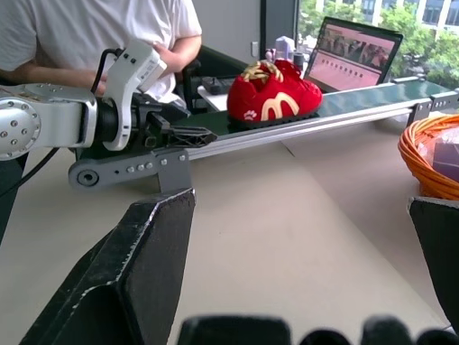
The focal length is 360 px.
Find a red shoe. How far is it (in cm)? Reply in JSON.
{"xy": [270, 95], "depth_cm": 48.8}
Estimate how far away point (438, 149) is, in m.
0.401
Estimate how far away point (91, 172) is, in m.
0.384
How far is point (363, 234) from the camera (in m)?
0.416
